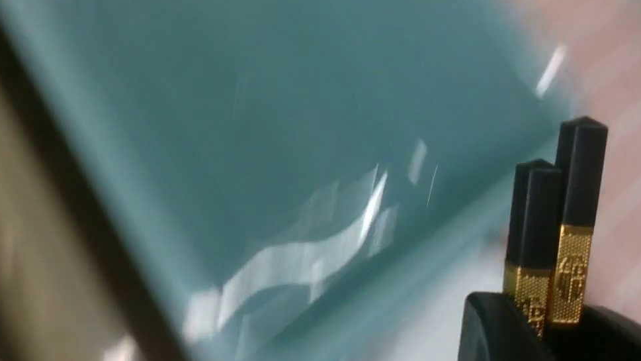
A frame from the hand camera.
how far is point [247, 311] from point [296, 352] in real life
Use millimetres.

Roughly 90 millimetres.

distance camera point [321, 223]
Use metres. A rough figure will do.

Roughly 0.36 metres.

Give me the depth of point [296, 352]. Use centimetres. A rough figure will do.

Roughly 23 centimetres from the viewpoint.

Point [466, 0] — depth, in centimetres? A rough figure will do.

Maybe 38 centimetres.

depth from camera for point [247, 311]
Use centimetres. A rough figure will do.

Roughly 32 centimetres from the viewpoint.

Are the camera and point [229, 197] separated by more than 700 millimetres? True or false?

False

